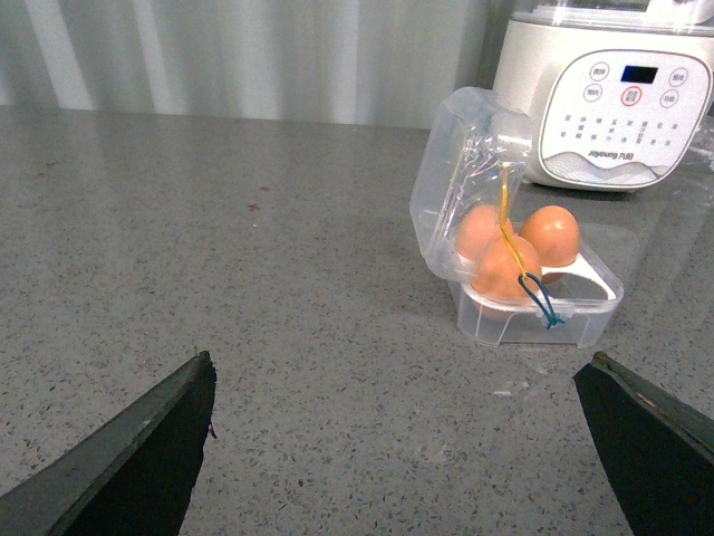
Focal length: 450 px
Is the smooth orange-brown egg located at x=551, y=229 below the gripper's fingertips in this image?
No.
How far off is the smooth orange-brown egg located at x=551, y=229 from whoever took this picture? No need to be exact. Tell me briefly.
Close to 0.29 m.
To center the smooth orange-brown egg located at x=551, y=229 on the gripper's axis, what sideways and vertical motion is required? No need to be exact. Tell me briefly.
It's 0.12 m right and 0.05 m down.
